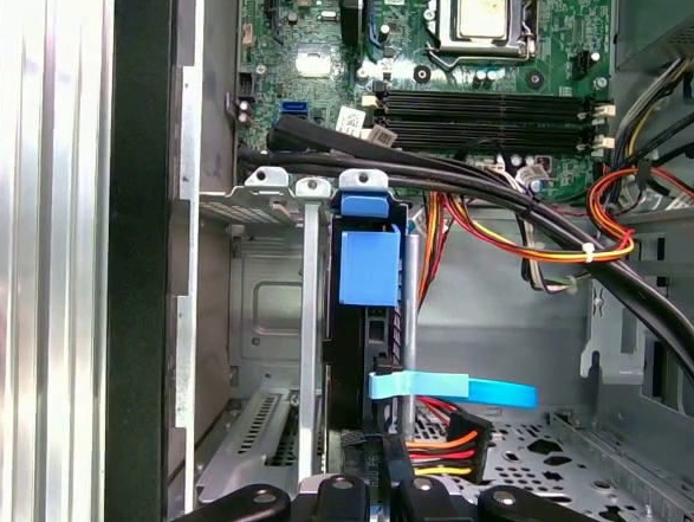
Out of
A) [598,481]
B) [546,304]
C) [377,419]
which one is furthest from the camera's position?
[546,304]

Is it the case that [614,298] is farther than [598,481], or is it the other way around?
[614,298]

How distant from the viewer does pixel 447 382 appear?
6.29 inches

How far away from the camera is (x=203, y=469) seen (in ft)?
0.642

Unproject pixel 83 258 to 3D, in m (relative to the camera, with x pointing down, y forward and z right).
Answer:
(-0.002, 0.322, -0.183)

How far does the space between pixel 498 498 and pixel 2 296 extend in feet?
1.150

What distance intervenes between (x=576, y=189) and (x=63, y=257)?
352 mm

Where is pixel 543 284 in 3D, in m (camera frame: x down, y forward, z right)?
(0.014, 0.273, 0.115)

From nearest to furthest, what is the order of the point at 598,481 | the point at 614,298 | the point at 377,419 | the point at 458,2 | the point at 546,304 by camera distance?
the point at 377,419
the point at 598,481
the point at 614,298
the point at 458,2
the point at 546,304

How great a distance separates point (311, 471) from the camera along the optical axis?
16.8 cm

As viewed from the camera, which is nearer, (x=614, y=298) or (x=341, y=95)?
(x=614, y=298)

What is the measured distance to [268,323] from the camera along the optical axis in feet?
1.045

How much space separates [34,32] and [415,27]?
0.260m

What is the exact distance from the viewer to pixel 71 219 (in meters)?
0.322

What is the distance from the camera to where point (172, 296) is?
0.502 feet

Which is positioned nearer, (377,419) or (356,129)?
(377,419)

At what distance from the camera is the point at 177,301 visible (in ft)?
0.510

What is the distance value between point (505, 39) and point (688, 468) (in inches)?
10.52

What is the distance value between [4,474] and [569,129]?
450mm

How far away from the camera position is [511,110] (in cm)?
30.2

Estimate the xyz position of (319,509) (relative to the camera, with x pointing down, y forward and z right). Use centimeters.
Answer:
(5.2, 9.7, -0.6)

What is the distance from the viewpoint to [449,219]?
12.66 inches

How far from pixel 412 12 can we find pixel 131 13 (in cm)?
21.3
